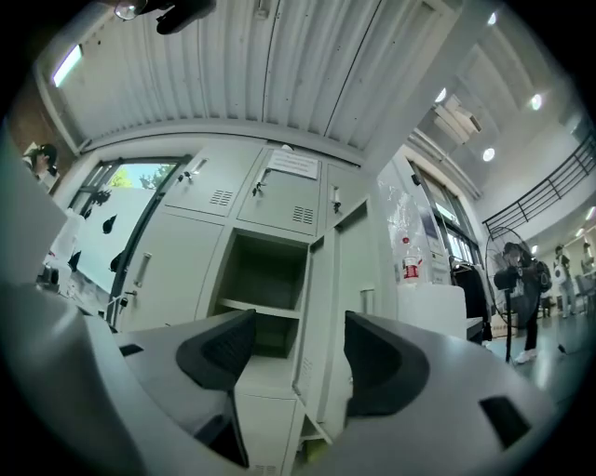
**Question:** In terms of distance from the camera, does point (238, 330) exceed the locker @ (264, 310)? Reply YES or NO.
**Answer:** NO.

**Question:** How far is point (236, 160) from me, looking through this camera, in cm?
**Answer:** 52.6 centimetres.

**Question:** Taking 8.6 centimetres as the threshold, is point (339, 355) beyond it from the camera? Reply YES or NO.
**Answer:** YES.

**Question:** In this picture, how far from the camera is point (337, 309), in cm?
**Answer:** 24.1 centimetres.

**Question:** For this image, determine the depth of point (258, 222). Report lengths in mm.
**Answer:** 431 millimetres.

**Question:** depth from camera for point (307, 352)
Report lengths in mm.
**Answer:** 294 millimetres.

